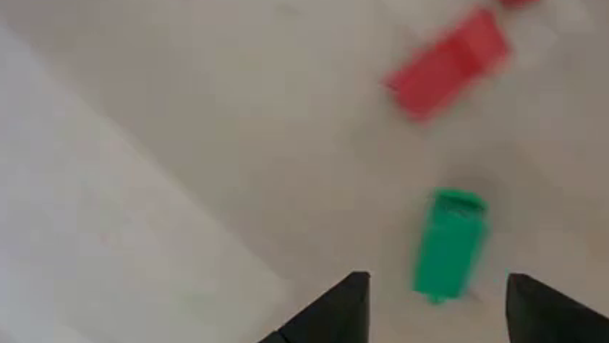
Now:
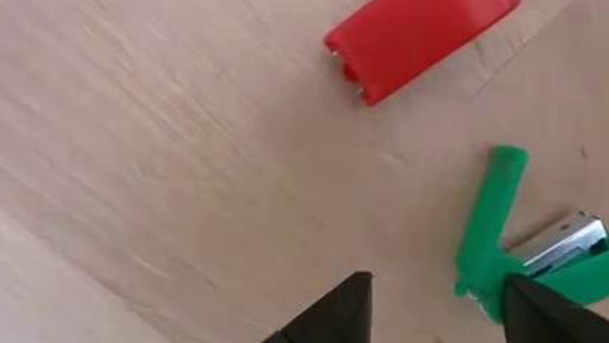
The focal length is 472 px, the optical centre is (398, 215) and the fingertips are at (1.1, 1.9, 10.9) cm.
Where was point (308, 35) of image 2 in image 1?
[374, 78]
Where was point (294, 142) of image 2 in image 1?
[362, 143]
